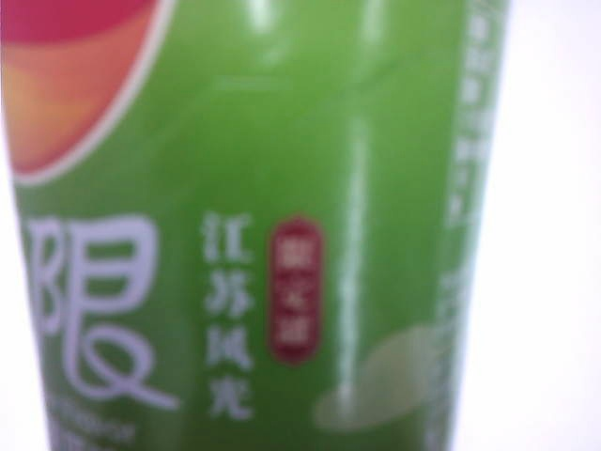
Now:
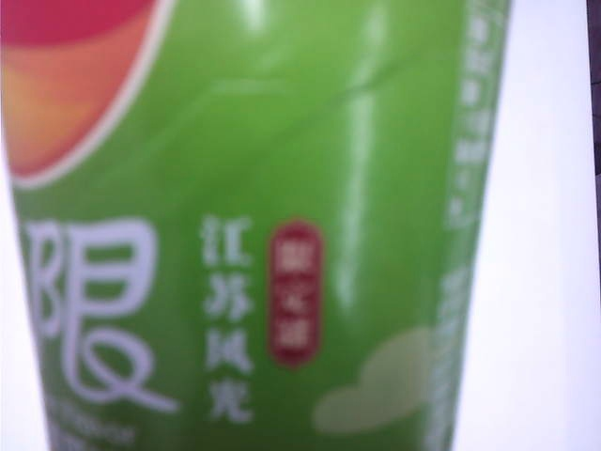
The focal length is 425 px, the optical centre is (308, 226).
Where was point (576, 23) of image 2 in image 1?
out of view
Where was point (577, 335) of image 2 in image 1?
out of view
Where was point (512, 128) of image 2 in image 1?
out of view
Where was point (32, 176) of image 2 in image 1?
moved
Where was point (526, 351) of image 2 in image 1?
out of view
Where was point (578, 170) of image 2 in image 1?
out of view
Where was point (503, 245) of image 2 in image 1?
out of view
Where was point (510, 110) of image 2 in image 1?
out of view
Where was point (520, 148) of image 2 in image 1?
out of view
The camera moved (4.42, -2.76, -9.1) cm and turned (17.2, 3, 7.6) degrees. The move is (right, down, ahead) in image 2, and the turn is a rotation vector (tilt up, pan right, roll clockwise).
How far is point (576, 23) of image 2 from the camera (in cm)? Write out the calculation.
Match in image 1: out of view, so can't triangulate
Depth ≈ 30.8 cm
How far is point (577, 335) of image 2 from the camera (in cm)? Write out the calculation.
Match in image 1: out of view, so can't triangulate
Depth ≈ 28.2 cm
